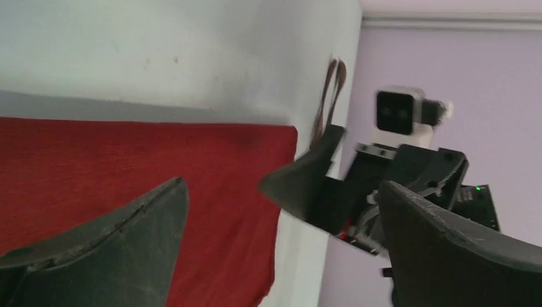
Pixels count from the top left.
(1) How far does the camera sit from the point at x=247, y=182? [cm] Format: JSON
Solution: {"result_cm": 38}
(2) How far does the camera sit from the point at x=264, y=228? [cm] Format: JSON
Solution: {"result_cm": 45}
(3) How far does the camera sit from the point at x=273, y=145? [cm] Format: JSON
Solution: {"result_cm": 42}
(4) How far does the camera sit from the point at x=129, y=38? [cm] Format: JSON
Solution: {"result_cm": 21}
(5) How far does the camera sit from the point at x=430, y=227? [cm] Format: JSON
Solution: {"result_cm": 9}
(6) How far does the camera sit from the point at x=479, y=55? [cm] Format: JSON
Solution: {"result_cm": 70}
